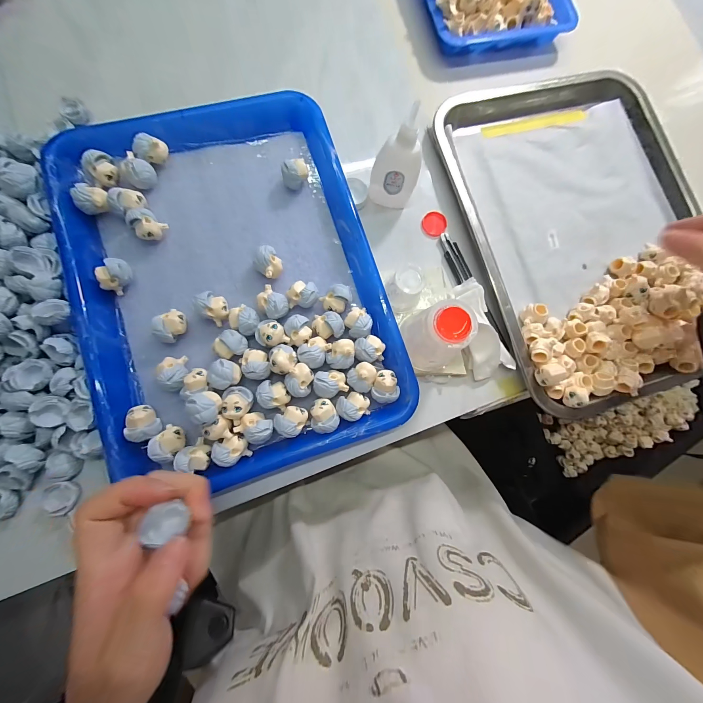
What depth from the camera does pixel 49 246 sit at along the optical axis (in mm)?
257

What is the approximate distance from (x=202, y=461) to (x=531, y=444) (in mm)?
493

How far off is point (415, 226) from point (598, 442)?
0.53 metres

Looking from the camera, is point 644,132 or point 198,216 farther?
point 644,132

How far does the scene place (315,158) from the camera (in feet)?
0.97

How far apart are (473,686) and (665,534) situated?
0.785 feet

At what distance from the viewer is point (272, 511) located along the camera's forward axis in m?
0.33

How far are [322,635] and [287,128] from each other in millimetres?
429

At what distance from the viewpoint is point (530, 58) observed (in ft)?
1.19

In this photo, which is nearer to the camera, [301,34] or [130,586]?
[130,586]

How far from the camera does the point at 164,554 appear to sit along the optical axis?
0.15 metres

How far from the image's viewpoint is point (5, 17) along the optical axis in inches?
11.81

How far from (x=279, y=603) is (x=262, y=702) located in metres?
0.10

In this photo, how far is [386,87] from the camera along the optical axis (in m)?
0.33

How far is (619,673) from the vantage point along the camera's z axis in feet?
0.52

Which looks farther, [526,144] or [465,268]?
[526,144]

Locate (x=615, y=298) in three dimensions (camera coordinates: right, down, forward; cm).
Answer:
(26.7, -5.4, 29.8)

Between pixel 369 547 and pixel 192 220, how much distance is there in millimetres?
328

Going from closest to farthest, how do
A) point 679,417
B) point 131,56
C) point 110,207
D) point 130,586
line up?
point 130,586 → point 110,207 → point 131,56 → point 679,417

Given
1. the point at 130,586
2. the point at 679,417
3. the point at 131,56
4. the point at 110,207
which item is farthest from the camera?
the point at 679,417

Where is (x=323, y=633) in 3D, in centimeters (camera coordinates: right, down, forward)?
(-1.8, 18.3, 19.2)

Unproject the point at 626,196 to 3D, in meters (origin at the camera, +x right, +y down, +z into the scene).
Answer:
(0.308, -0.174, 0.331)

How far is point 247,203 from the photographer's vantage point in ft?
0.93
